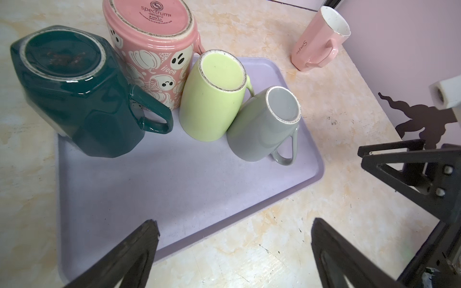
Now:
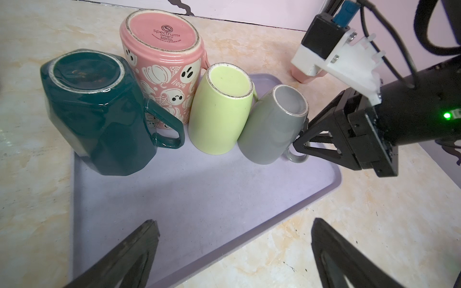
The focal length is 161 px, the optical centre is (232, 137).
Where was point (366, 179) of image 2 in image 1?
[347, 173]
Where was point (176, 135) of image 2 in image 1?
[164, 121]
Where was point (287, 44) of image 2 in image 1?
[290, 24]
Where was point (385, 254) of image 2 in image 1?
[351, 241]
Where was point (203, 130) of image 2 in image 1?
[192, 119]
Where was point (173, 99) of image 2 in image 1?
[163, 84]
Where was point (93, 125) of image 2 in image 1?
[73, 113]
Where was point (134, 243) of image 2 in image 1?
on the gripper
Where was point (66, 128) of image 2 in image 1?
[45, 114]
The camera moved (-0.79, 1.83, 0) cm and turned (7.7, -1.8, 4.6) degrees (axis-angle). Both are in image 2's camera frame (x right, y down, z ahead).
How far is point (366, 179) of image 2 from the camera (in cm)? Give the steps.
Match in image 1: (347, 173)
Lens distortion: small
Without the rotation = (347, 173) rotated by (-7.7, 1.8, -4.6) degrees = (363, 187)
Disparity in y = 187 - 179 = 8 px, too small to triangulate
Depth ≈ 32.8 cm
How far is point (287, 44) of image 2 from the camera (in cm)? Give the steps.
Match in image 1: (290, 24)
Lens distortion: small, but non-square pixels can throw off triangulation
Depth ≈ 53.3 cm
